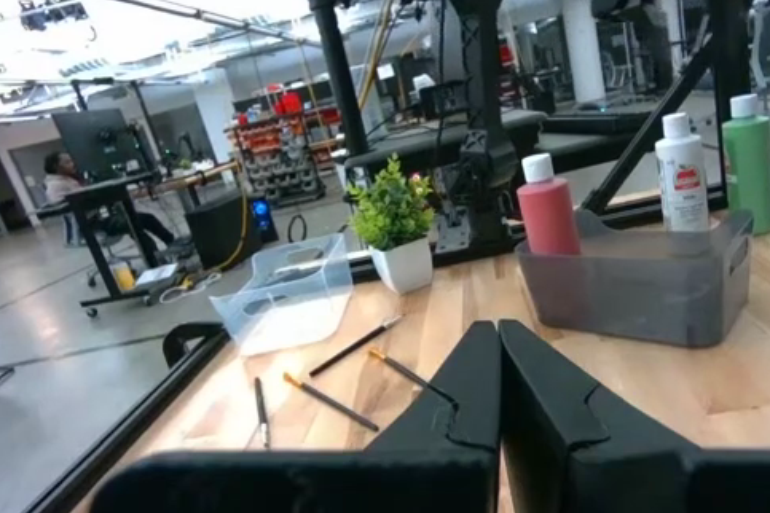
Is the red bottle seen at (546, 198) lost if only the left half of the frame is kept?
(A) yes
(B) no
A

Which way does the red bottle seen at (546, 198) slide in the picture if it's pulled away from the green bottle seen at (748, 128), right or left?
(A) left
(B) right
A

